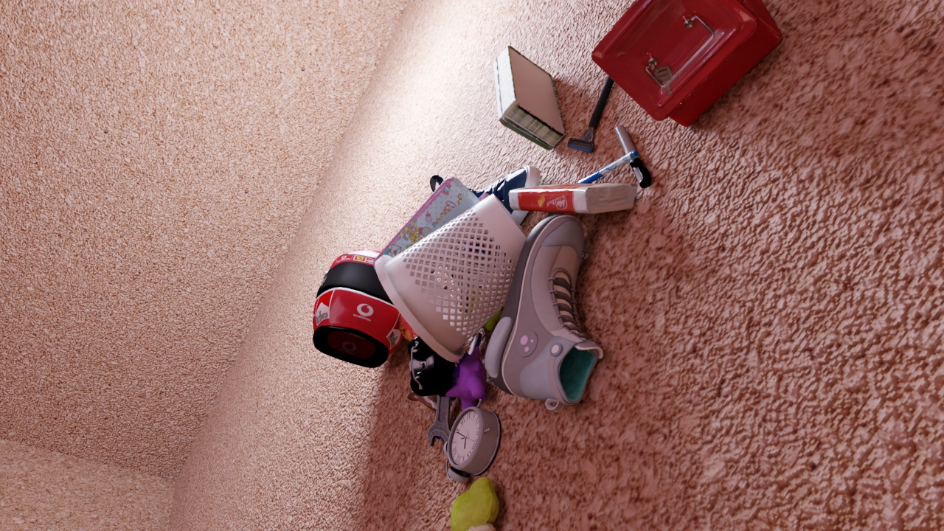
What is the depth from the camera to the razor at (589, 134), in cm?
104.8
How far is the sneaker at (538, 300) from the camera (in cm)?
86.7
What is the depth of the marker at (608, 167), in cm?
94.5
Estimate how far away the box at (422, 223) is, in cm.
112.4
